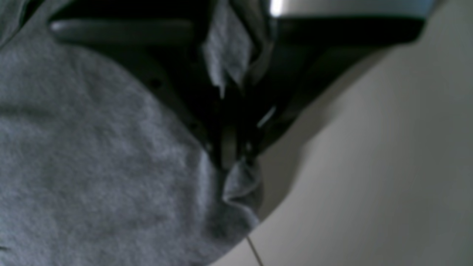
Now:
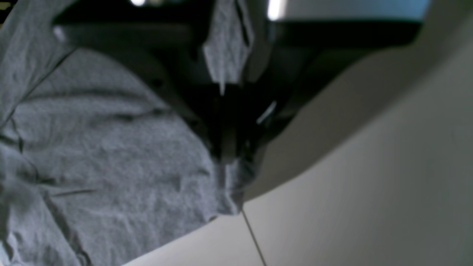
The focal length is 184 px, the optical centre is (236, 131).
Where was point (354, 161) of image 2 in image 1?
[398, 153]
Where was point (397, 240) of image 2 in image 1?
[447, 245]
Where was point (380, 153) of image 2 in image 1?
[426, 139]
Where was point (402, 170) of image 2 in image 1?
[451, 159]
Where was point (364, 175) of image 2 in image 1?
[412, 171]
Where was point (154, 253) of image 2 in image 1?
out of view
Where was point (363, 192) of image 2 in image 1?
[411, 194]
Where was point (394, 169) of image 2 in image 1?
[442, 158]
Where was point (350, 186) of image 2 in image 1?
[396, 187]
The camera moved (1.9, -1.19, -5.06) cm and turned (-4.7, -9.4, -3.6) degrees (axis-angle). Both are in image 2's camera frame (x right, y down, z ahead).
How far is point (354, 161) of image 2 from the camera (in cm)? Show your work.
Same point in image 1: (398, 153)
Lens distortion: too large to triangulate
Depth by eye ≈ 14.6 cm
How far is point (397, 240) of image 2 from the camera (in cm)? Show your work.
Same point in image 1: (447, 245)
Lens distortion: too large to triangulate
Depth by eye ≈ 14.1 cm
